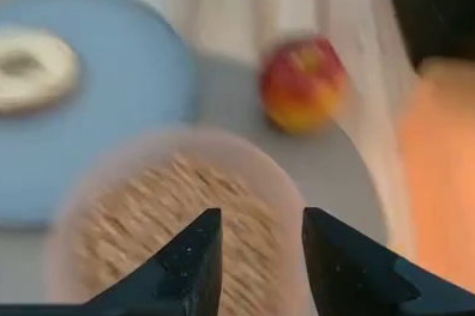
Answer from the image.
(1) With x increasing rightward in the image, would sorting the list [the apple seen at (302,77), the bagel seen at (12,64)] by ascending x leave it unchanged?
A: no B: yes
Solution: A
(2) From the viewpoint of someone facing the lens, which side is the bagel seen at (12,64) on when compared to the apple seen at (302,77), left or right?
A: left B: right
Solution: B
